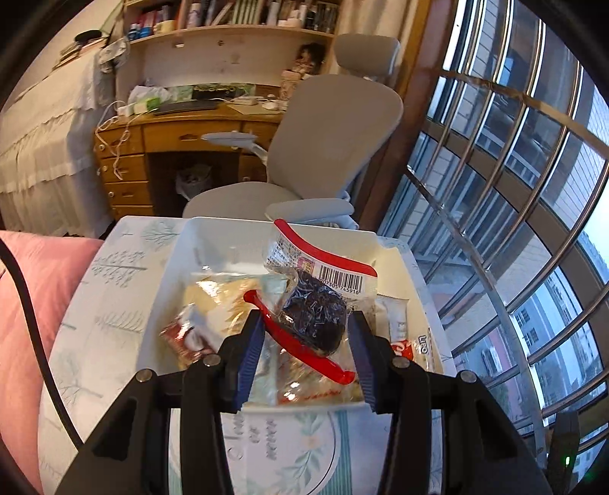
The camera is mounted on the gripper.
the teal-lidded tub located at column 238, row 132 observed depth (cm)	no teal-lidded tub visible
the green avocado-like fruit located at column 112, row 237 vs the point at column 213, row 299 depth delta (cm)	not in frame
